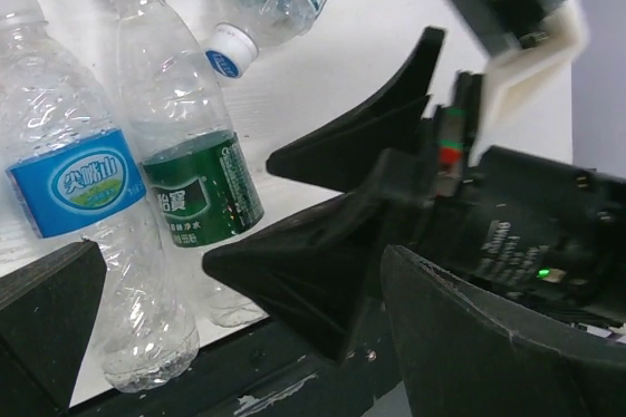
Q1. For my lab report, what is the width of the blue-and-white label at (79, 182)?
A: 39 mm B: 27 mm
A1. A: 39 mm

Q2. Which is nearest the camera out of the green label at (198, 173) and the blue-and-white label at (79, 182)?
A: the blue-and-white label B: the green label
A2. A: the blue-and-white label

Q3. What is the longest measurement of the blue-and-white label at (79, 182)?
A: 57 mm B: 40 mm
A3. A: 57 mm

Q4. Kindly provide the distance between the green label at (198, 173) and the blue-and-white label at (79, 182).
A: 67 mm B: 106 mm
A4. A: 67 mm

